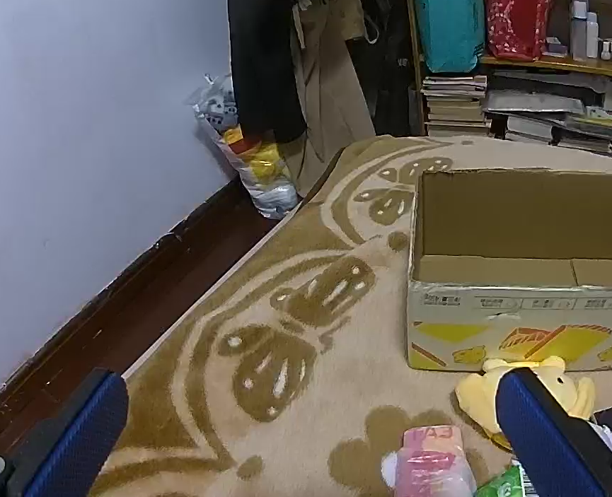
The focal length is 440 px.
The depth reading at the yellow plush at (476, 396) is 29.2 centimetres.
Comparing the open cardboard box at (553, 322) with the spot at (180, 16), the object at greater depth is the spot at (180, 16).
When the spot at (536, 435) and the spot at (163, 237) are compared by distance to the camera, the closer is the spot at (536, 435).
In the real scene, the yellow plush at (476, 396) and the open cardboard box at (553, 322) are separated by 7.9 centimetres, point to point.
